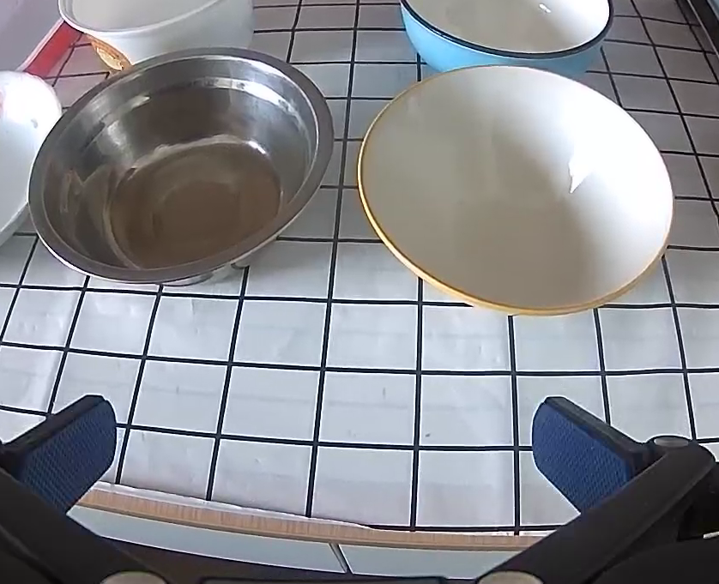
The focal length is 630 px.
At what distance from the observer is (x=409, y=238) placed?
32.5 cm

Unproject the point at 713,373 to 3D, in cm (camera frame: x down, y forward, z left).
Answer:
(4.9, 32.7, -20.2)

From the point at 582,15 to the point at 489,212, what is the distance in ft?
0.511

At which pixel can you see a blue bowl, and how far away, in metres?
[502, 5], 0.425 metres

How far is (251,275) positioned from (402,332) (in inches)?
3.60

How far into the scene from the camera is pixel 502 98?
34.4 cm

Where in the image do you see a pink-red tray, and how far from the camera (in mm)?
[0,22], 493 mm

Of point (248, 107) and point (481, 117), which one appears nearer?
point (481, 117)

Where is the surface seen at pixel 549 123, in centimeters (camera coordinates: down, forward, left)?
(-9.3, 34.5, -10.8)

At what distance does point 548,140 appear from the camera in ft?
1.147

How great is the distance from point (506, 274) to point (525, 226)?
0.042m

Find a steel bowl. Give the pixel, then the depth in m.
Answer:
(180, 164), 0.398 m

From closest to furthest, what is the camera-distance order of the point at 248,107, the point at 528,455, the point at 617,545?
the point at 617,545, the point at 528,455, the point at 248,107

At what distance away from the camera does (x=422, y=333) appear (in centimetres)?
34.5

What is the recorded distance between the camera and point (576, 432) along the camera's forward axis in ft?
0.376

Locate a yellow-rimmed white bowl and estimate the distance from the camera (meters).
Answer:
[515, 185], 0.375 meters

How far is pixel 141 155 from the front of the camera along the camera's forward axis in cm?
39.1

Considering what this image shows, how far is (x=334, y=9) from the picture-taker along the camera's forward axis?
19.12 inches

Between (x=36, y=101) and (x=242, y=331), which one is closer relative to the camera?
(x=242, y=331)

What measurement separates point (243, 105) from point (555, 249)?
21.0 cm

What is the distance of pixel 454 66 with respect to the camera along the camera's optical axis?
0.368m
